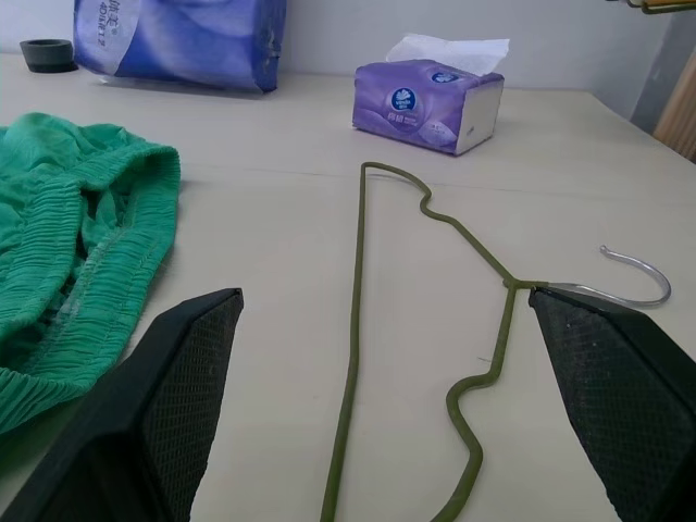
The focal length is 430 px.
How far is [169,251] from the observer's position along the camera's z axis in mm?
246

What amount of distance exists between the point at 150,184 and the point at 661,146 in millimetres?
518

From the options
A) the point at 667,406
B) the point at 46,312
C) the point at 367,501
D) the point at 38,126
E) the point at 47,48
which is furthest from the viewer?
the point at 47,48

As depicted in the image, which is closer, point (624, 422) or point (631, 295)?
point (624, 422)

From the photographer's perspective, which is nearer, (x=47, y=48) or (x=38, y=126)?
(x=38, y=126)

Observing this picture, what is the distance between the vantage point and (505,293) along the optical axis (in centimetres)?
22.8

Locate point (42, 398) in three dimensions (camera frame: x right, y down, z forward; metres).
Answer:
(-0.096, 0.044, 0.136)

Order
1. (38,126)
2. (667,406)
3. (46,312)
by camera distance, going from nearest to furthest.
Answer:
(667,406) < (46,312) < (38,126)

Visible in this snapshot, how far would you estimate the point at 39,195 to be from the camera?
0.760 feet

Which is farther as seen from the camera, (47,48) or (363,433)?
(47,48)

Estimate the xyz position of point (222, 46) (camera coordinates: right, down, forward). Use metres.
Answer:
(-0.142, -0.252, 0.500)

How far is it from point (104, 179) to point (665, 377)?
10.99 inches

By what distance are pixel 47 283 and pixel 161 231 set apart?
77mm

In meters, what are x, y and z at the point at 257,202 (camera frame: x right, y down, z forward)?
(-0.060, -0.041, 0.299)

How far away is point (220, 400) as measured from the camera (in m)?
0.085

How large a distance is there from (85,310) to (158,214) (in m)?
0.098

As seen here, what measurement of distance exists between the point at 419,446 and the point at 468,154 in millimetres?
323

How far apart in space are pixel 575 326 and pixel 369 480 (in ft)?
0.281

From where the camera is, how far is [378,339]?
0.193 metres

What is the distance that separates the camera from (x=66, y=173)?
9.96 inches

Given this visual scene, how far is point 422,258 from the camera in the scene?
0.253 m

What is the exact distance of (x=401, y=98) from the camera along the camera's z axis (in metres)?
0.409

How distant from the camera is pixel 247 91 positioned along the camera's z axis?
543mm
